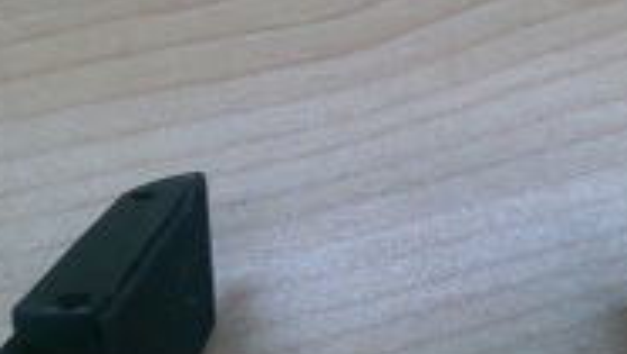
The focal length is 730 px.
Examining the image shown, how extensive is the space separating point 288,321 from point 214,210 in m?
0.02

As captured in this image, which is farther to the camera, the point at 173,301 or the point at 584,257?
the point at 584,257

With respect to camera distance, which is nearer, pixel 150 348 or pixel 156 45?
pixel 150 348

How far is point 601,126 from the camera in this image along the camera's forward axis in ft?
0.41

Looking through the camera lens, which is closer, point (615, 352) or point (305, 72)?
point (615, 352)

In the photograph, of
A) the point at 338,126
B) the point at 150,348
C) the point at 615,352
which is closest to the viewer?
the point at 150,348

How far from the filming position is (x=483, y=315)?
0.361 ft

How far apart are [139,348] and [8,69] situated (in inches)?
3.40

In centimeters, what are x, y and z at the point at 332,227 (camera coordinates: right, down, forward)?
(0.3, 0.8, 11.9)

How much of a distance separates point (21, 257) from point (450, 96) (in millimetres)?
76

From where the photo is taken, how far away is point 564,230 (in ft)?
0.38

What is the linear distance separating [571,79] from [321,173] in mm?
49

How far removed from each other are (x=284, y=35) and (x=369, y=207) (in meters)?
0.04

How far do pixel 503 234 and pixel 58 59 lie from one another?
0.09 metres

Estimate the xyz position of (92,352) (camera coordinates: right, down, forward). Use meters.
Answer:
(-0.018, 0.015, 0.063)

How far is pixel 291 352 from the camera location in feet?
0.36

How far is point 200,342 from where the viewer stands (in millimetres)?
90

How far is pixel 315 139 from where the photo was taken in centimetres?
12.7

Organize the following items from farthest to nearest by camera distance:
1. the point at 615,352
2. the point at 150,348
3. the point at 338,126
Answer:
the point at 338,126 → the point at 615,352 → the point at 150,348

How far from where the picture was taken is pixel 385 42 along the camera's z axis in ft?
0.45

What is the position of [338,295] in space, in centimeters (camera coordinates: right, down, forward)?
(0.4, 1.8, 11.3)

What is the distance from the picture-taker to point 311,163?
0.409 ft

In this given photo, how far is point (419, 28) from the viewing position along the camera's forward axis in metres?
0.14
